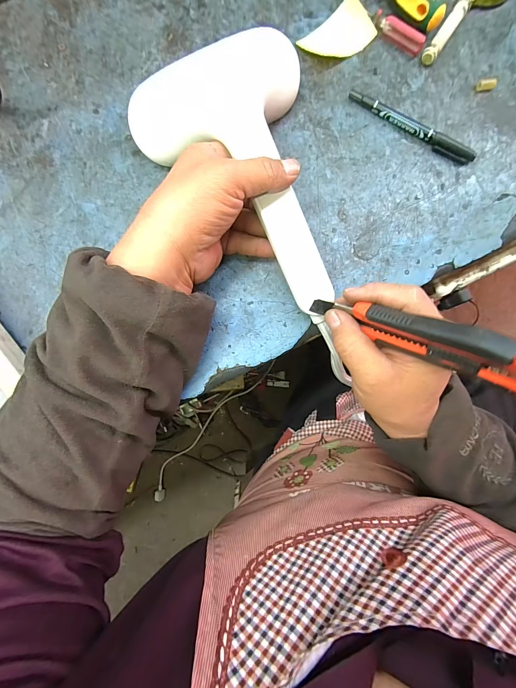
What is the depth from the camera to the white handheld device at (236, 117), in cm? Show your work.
Opposite edges: (259, 26), (304, 313)
True size parallel to the image plane ~ 25.8 cm
Size in pixels = sqrt((304 - 259)**2 + (313 - 26)**2) = 291 px
Focal length ~ 300 px
Depth = focal length * true size / size in pixels = 300 * 25.8 / 291 = 26.6 cm
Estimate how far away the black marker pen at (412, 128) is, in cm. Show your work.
Opposite edges: (348, 95), (474, 161)
True size parallel to the image plane ~ 14.0 cm
Size in pixels = sqrt((474 - 348)**2 + (161 - 95)**2) = 142 px
Depth = focal length * true size / size in pixels = 300 * 14.0 / 142 = 29.6 cm
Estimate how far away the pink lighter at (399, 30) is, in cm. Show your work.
Opposite edges: (374, 16), (422, 48)
True size parallel to the image plane ~ 5.8 cm
Size in pixels = sqrt((422 - 374)**2 + (48 - 16)**2) = 58 px
Depth = focal length * true size / size in pixels = 300 * 5.8 / 58 = 30.0 cm
